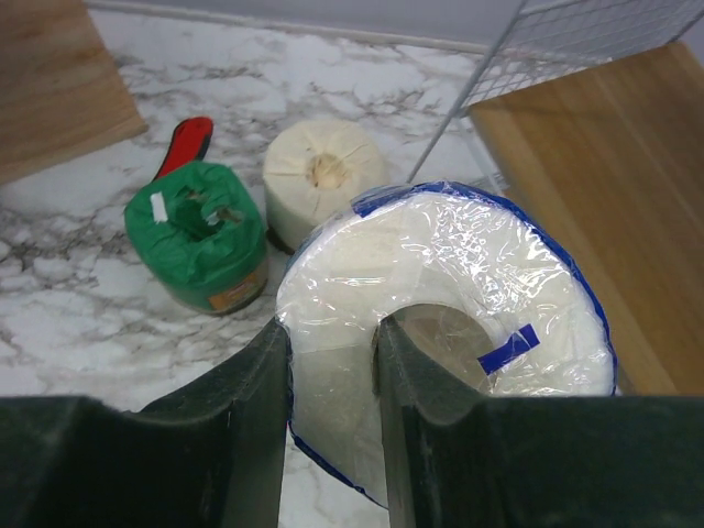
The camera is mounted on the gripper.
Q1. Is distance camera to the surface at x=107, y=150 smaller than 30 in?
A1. yes

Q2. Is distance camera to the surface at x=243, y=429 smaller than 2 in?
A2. no

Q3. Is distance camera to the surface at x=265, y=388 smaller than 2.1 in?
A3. no

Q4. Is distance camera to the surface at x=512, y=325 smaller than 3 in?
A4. no

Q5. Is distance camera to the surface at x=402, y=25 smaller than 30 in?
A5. yes

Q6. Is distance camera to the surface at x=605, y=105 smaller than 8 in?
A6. no

